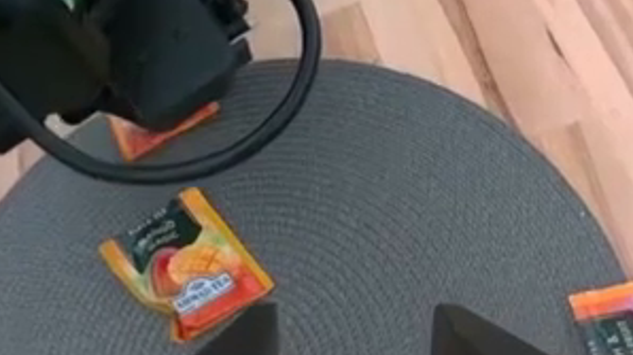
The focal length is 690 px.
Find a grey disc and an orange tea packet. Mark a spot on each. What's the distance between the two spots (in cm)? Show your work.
Grey disc: at (402, 211), depth ≈ 35.4 cm
Orange tea packet: at (181, 262), depth ≈ 36.1 cm
Offset across the image ≈ 11.7 cm
Depth offset = 36.1 - 35.4 = 0.7 cm
Straight-line distance = √(offset across the image² + depth offset²) = √(11.7² + 0.7²) = 11.7 cm
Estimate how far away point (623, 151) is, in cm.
34.3
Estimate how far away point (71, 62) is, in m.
0.219
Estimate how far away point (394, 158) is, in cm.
36.7
